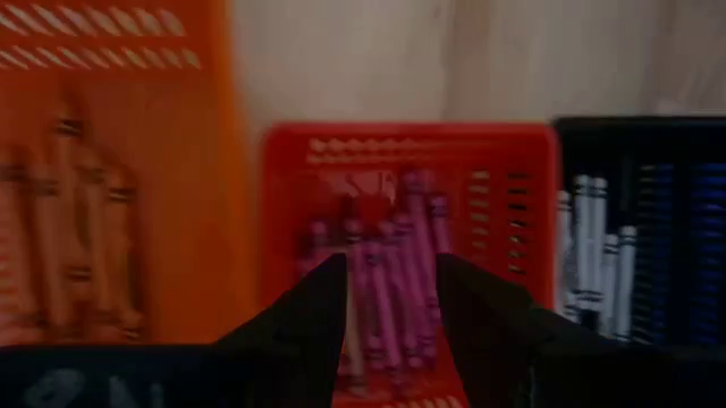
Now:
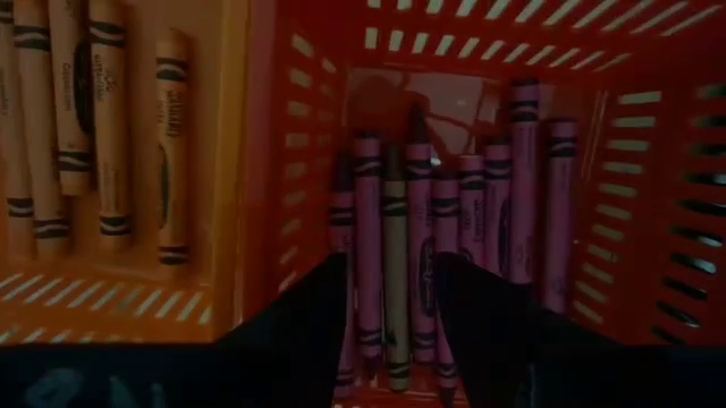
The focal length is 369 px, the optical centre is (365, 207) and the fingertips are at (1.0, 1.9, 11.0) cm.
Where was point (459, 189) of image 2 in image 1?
[382, 246]
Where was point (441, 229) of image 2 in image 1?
[375, 275]
